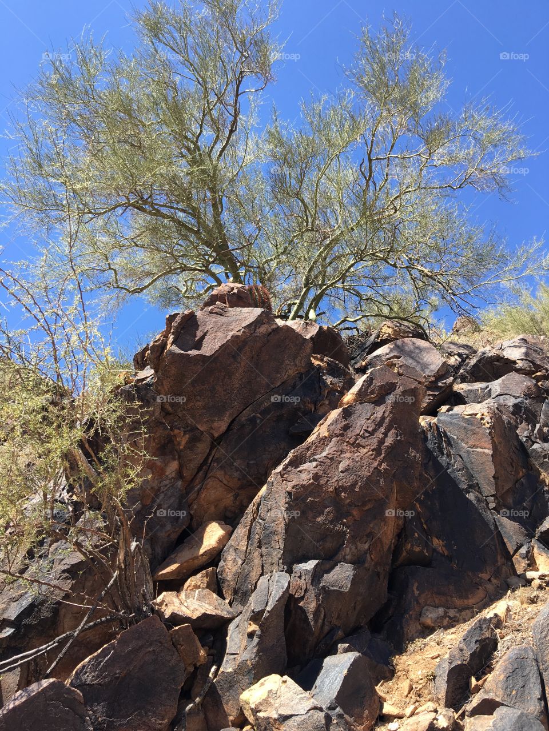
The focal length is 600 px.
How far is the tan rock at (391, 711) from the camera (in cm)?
485.9
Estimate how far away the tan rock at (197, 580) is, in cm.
627.0
